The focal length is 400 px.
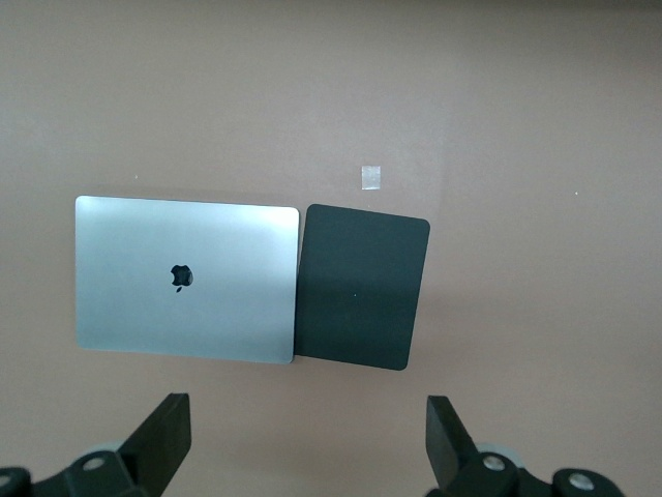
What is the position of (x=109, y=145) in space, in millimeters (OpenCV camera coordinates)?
(-302, -144, 534)

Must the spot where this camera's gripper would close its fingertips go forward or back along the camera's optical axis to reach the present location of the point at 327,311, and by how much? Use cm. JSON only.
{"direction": "forward", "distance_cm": 37.7}

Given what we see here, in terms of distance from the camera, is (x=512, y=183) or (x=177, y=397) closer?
(x=177, y=397)

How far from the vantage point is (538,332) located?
533 mm

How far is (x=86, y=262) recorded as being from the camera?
54.2 cm

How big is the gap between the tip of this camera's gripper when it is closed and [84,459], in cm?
8.2

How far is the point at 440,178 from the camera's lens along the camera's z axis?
1.702 feet

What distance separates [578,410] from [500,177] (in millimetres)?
335

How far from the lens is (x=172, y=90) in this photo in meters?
0.523

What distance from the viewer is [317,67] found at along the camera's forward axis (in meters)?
0.512

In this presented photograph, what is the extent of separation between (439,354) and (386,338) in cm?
7.5

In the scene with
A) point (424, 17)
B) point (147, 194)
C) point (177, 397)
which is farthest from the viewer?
point (147, 194)

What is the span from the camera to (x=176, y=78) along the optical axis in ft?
1.709

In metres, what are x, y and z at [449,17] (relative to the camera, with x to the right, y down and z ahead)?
(0.144, -0.296, 0.498)

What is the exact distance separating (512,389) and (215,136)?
1.721ft

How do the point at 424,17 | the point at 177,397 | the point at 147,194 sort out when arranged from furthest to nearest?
the point at 147,194, the point at 424,17, the point at 177,397

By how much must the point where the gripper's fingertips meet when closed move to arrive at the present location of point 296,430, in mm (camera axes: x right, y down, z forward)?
(-43, 187, 398)

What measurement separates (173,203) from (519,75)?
18.66 inches

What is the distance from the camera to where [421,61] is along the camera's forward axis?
1.657 feet

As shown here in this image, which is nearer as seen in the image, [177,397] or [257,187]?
[177,397]

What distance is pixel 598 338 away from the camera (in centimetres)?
53.0

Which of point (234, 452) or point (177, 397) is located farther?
point (234, 452)

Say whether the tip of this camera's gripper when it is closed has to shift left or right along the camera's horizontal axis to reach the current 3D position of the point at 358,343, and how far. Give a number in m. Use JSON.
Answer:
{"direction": "right", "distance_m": 0.043}

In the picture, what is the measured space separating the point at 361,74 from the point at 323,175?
13.7 centimetres

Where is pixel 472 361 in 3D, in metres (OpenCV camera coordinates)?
(0.187, 0.147, 0.541)

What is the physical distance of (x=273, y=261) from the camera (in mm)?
527

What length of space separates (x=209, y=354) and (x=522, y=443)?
1.475 feet
